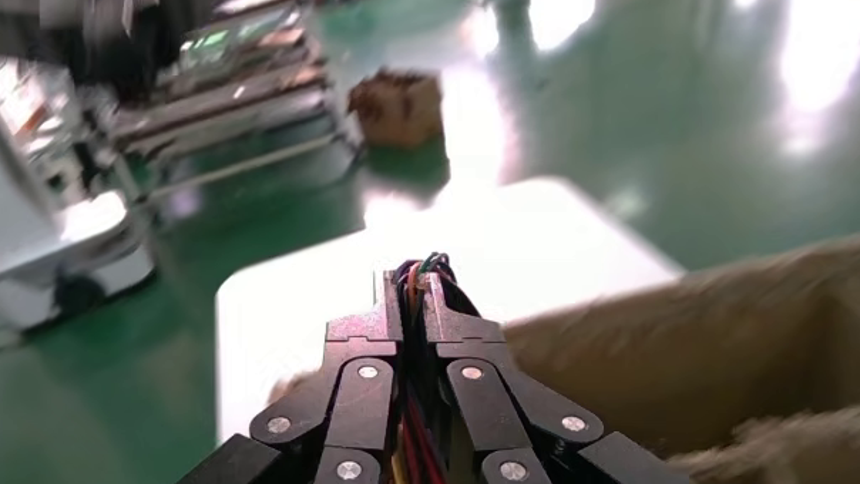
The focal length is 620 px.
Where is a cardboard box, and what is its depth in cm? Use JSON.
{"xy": [395, 103], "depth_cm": 304.7}
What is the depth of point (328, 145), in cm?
343.9
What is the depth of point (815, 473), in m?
0.26
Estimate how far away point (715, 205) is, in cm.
218.3
